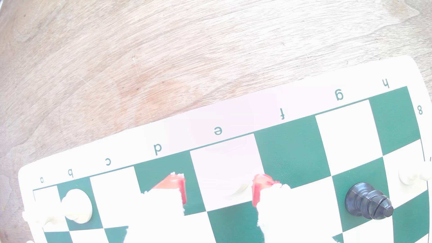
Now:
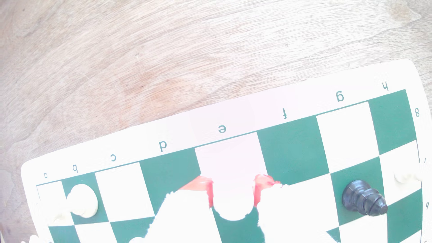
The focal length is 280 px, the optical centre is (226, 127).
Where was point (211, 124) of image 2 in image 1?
[207, 126]
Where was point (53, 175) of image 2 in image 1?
[49, 180]
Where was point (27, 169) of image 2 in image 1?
[23, 174]
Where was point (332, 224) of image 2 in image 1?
[336, 230]
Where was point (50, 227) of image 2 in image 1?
[45, 233]
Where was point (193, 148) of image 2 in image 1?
[188, 151]
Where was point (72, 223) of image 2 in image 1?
[67, 229]
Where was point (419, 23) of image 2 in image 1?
[417, 19]
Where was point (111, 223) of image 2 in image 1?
[105, 230]
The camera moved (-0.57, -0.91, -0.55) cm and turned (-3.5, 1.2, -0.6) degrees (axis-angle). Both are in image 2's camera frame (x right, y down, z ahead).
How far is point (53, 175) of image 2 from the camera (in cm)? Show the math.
In image 1: (49, 180)
Lens distortion: too large to triangulate
Depth by eye ~ 17.4 cm
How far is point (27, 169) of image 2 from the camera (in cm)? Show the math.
In image 1: (23, 174)
Lens distortion: too large to triangulate
Depth by eye ~ 17.7 cm
